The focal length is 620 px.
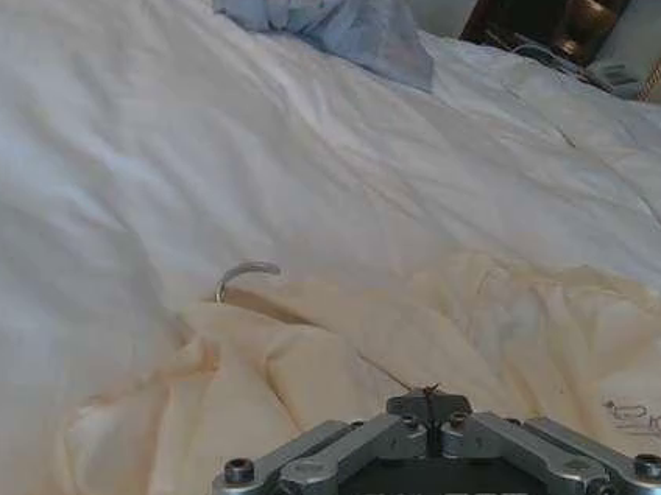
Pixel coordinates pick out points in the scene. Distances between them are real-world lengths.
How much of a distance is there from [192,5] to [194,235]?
57.1 centimetres

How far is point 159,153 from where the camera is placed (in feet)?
1.67

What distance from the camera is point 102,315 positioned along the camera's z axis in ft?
1.15

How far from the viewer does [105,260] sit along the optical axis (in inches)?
15.40

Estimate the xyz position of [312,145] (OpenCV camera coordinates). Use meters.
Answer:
(-0.017, -0.106, 0.650)

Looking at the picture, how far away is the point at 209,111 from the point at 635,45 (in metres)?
2.37

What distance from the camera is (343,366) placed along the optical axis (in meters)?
0.33

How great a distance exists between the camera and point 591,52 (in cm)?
245.8

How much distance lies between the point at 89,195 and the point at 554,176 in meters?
0.71

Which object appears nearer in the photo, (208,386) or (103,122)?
(208,386)

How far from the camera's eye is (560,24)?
8.137 feet

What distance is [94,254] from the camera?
0.39 m

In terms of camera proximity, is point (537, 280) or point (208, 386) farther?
point (537, 280)

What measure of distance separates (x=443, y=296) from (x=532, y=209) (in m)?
0.34

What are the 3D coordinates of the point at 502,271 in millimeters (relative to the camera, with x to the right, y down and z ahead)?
(152, 21, 532)

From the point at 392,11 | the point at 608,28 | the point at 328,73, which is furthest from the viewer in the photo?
the point at 608,28

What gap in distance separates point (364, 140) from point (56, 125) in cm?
34.5

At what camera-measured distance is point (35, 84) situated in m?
0.51

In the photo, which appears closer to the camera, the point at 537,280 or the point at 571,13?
the point at 537,280

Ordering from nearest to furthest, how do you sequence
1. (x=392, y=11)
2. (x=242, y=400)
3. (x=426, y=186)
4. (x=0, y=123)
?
1. (x=242, y=400)
2. (x=0, y=123)
3. (x=426, y=186)
4. (x=392, y=11)

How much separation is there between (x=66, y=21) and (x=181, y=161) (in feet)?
0.80

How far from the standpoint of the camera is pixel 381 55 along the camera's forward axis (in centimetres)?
102.9

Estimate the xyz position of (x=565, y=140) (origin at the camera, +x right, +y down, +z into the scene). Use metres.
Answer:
(0.464, -0.212, 1.183)
